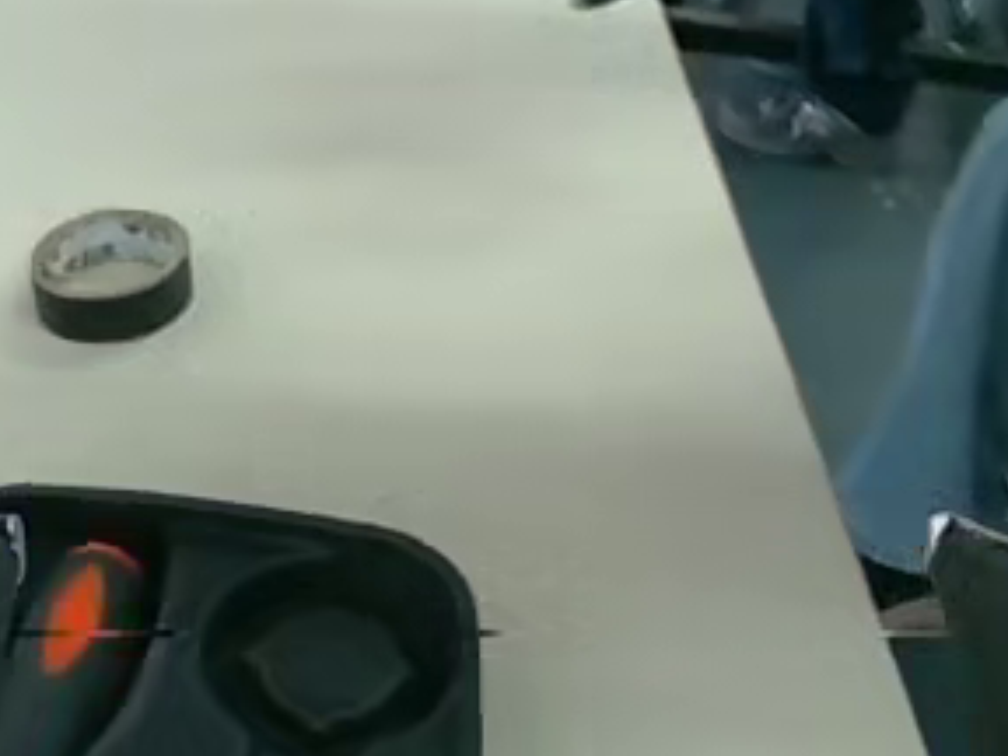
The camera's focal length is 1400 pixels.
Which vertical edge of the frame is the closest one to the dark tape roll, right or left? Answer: left
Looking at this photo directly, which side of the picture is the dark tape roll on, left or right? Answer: left
